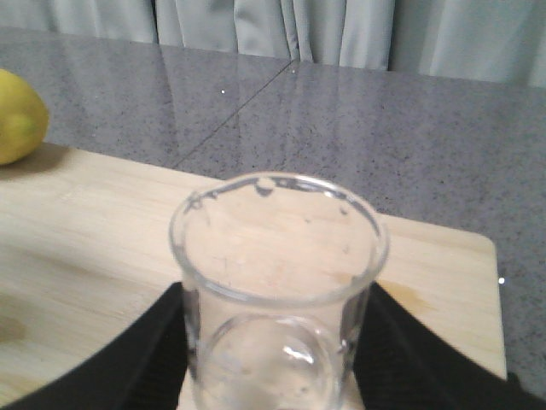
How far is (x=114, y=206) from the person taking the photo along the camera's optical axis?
24.6cm

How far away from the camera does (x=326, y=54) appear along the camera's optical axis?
52.8cm

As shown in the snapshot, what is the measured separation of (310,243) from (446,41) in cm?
42.8

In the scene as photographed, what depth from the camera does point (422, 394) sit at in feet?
0.219

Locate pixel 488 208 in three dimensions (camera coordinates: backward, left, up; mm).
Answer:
(-275, -138, -8)

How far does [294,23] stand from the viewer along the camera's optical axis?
20.14 inches

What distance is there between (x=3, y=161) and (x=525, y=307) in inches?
12.25

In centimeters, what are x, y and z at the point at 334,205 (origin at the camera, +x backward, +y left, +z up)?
(-11.6, -1.6, -0.3)

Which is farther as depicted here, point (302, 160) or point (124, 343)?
point (302, 160)

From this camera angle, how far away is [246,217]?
12.0 cm

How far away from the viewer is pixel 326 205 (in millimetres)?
116

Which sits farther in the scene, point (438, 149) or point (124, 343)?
point (438, 149)

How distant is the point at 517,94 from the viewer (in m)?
0.444

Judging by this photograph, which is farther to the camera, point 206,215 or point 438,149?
point 438,149

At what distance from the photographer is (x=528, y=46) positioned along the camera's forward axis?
1.488 feet

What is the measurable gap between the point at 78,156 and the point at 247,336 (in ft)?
0.783

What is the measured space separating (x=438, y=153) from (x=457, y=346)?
202 millimetres

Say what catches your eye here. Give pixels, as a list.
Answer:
- clear glass beaker [276,282]
